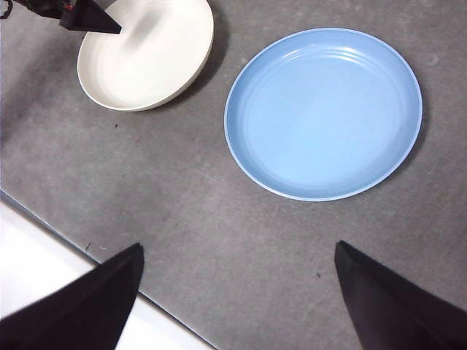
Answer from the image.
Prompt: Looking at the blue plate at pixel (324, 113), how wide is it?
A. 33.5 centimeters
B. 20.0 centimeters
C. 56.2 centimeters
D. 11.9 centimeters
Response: B. 20.0 centimeters

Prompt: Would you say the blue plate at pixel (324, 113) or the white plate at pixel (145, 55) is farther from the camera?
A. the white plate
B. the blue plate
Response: A. the white plate

